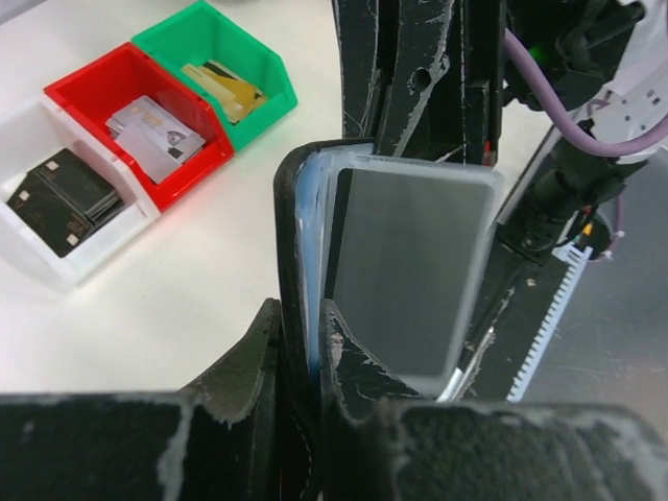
The depth of the grey card at (409, 271) is 143 mm.
The distance between the lens and the green bin at (180, 31) is 561 mm.
Going straight from the silvery card at (153, 130) to the red bin at (91, 89) covers 80 mm.
Relative to the camera, the surface at (505, 225) sits at a depth of 609 mm.
The additional distance from the camera to the surface at (583, 240), beyond the red bin at (91, 89), is 138 mm.
In this image, the depth of the silvery card at (153, 130) is roughly 534 mm.
From where the picture was taken, the surface at (264, 112) is about 568 mm away.
The scene depth at the surface at (597, 350) is 566 mm.
